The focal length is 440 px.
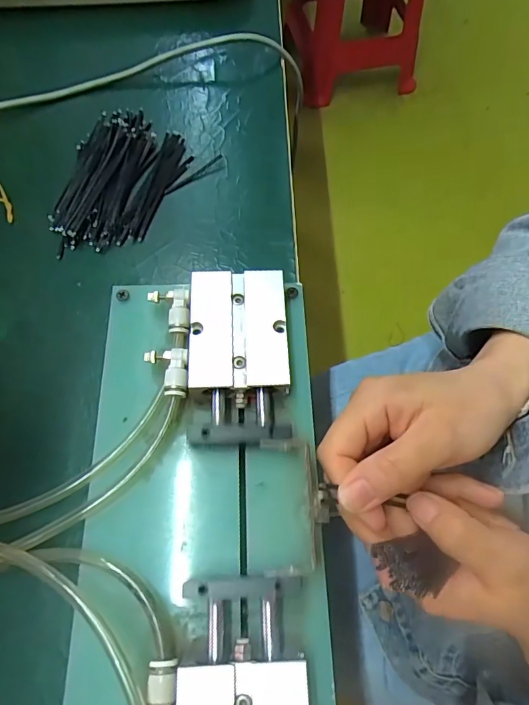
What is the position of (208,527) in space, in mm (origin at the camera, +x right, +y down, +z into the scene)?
(-28, 89, 225)

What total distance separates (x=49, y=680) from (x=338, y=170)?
1524 millimetres

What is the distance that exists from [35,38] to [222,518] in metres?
0.45

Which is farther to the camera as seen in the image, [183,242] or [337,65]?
[337,65]

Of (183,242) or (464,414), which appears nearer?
(464,414)

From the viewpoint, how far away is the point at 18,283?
0.979ft

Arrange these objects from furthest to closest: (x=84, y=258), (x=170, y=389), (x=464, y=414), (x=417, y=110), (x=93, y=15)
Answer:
(x=417, y=110) → (x=93, y=15) → (x=84, y=258) → (x=170, y=389) → (x=464, y=414)

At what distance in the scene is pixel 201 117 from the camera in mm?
355

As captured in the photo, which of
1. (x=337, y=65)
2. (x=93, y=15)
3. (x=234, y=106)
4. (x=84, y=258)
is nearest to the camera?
(x=84, y=258)

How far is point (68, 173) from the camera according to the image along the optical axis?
1.076ft

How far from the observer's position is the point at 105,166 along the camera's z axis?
0.33 metres

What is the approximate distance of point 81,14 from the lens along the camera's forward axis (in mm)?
401

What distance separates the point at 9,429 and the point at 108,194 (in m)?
0.17

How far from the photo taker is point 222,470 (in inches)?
9.28

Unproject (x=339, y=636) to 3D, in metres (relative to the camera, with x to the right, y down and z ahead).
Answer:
(0.076, 0.286, 0.444)

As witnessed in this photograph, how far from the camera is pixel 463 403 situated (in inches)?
8.45

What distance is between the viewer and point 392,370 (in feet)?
1.49

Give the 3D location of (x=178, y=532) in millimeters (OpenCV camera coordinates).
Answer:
(-44, 92, 226)

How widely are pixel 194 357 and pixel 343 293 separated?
945mm

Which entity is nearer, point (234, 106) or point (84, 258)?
point (84, 258)

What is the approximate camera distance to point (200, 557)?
21.7 cm

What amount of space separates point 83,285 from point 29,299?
0.119ft

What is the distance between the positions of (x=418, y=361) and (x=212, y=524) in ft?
0.99
